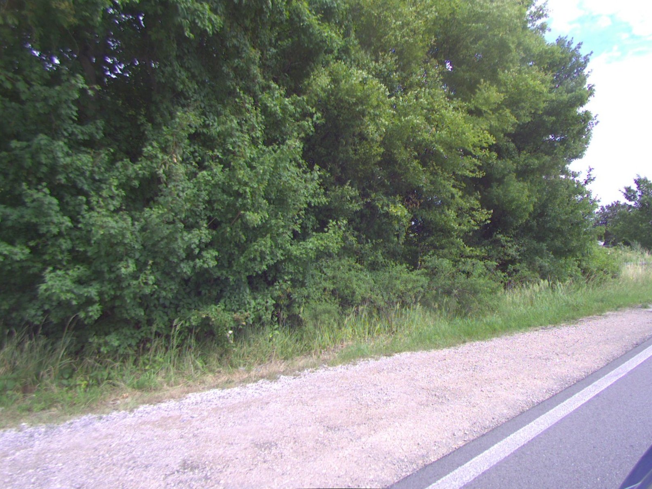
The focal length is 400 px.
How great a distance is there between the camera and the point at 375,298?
7.85 meters

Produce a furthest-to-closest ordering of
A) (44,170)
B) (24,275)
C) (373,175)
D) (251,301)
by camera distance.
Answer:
(373,175) > (251,301) > (24,275) > (44,170)

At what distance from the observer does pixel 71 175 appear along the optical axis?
4789 millimetres

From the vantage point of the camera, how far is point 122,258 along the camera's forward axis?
4.91 m

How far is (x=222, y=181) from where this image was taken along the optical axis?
18.6ft

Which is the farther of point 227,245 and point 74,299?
point 227,245

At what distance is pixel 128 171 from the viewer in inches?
202

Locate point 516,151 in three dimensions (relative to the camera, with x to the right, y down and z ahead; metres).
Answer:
(5.93, -2.78, 12.25)

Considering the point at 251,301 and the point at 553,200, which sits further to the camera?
the point at 553,200

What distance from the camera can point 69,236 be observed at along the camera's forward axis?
204 inches

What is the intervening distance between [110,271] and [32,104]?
1.87m

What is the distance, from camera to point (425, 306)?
9.09 meters

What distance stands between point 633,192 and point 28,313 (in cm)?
4468

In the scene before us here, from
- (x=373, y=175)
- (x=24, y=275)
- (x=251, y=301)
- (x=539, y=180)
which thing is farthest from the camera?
(x=539, y=180)

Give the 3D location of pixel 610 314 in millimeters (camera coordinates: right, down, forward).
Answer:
(6400, 1522, 8830)

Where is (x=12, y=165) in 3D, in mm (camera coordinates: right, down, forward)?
(-3588, -873, 4792)

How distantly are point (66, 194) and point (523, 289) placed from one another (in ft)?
34.9

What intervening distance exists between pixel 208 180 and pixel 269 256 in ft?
4.99

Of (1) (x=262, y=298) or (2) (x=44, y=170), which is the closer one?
(2) (x=44, y=170)

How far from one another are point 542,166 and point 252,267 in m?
9.73

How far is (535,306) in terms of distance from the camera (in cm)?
1030

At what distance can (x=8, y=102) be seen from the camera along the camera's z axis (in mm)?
4425

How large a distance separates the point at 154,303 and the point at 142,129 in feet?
8.24
